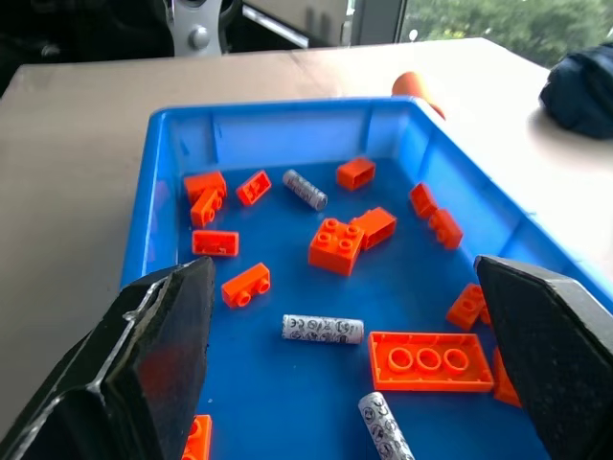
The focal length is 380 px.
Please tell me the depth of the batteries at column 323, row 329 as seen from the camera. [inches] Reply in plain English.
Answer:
The scene depth at the batteries at column 323, row 329 is 8.5 inches.
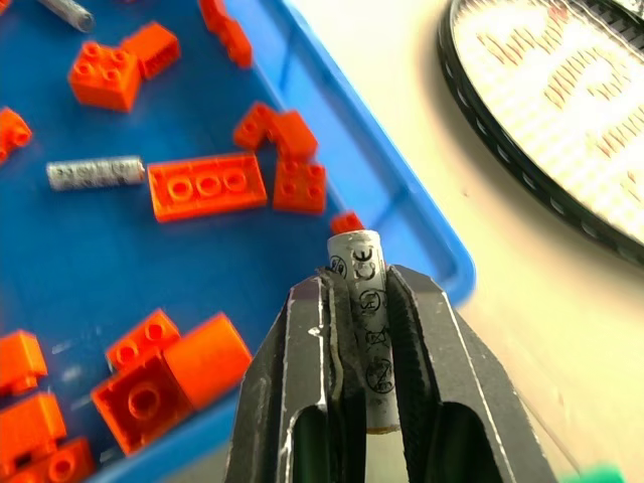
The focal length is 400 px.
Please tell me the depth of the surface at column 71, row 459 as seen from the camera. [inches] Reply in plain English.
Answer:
The scene depth at the surface at column 71, row 459 is 6.3 inches.
